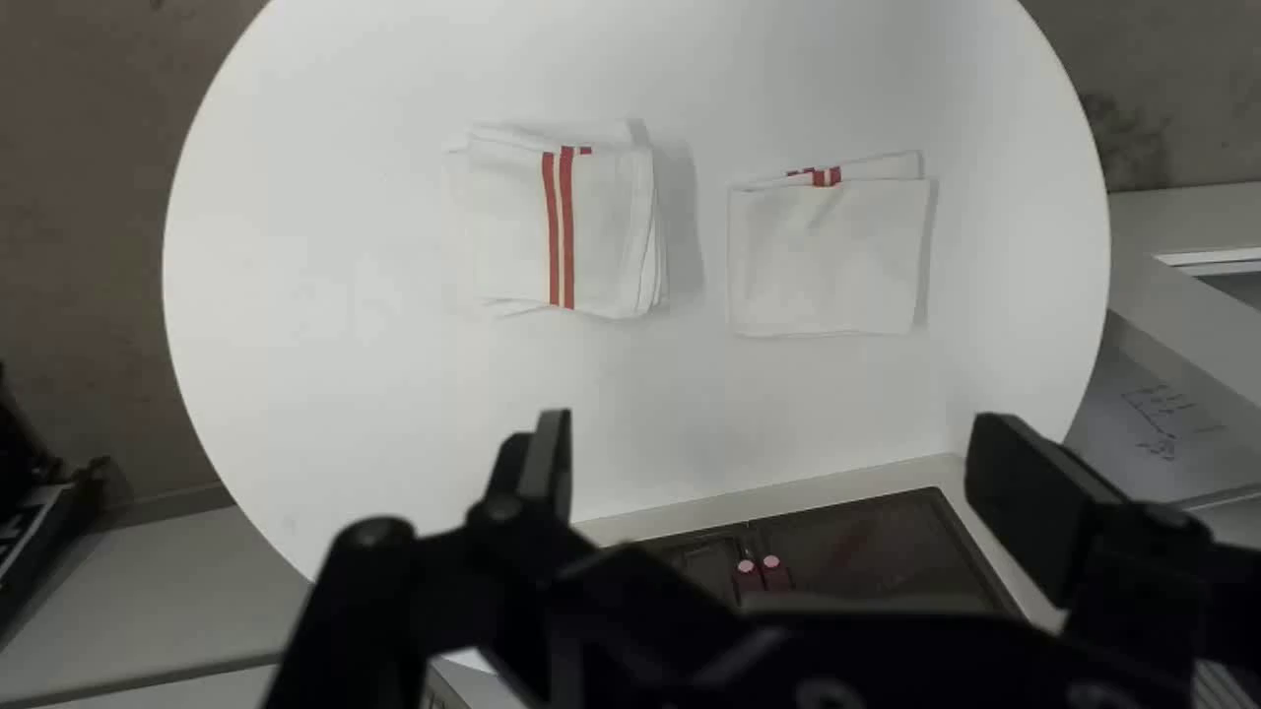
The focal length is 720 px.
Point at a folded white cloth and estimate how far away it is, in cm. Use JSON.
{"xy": [828, 260], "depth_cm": 65.4}
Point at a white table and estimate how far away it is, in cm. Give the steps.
Pixel: (345, 346)
Opposite edges: (162, 257), (1104, 317)
Apparent size = sqrt((1104 - 162)^2 + (317 - 257)^2) = 944 px
Real size: about 89.8 cm
Depth = focal length * real size / apparent size = 720 * 89.8 / 944 = 68.5 cm
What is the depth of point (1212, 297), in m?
1.003
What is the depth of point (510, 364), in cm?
71.9
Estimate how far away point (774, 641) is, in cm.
8.0
